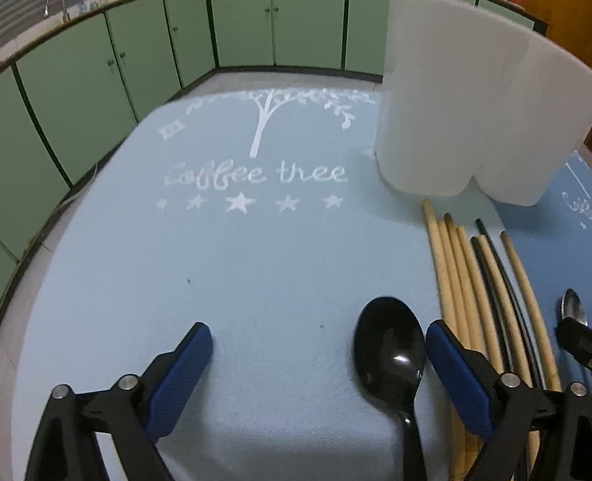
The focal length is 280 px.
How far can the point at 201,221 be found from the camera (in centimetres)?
16.1

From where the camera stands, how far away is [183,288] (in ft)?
0.442

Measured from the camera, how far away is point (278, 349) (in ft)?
0.376

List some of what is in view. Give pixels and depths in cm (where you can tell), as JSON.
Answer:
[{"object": "pale mat", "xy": [228, 276], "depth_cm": 13.8}, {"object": "chopsticks", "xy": [477, 281], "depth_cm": 12.4}, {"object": "metal spoon", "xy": [572, 306]}, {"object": "black spoon", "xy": [391, 358], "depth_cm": 9.4}, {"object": "white two-compartment holder", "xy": [477, 118], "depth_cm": 11.5}]

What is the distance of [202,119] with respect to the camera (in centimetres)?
23.7

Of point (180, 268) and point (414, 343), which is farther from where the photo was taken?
point (180, 268)

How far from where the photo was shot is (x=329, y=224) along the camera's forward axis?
6.09 inches

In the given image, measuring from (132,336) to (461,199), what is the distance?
0.716 ft

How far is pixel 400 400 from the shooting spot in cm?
8.8

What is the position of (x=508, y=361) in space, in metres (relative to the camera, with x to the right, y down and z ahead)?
(0.103, 0.060, 0.097)

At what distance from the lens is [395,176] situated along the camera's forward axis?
0.165m

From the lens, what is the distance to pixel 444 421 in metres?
0.087

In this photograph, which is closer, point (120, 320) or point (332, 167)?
point (120, 320)

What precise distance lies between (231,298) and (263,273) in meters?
0.020

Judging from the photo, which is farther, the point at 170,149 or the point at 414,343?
the point at 170,149

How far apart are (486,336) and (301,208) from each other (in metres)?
0.126

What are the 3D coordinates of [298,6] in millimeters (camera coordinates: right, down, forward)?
(-23, -1433, 1244)

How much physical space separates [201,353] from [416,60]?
6.44 inches
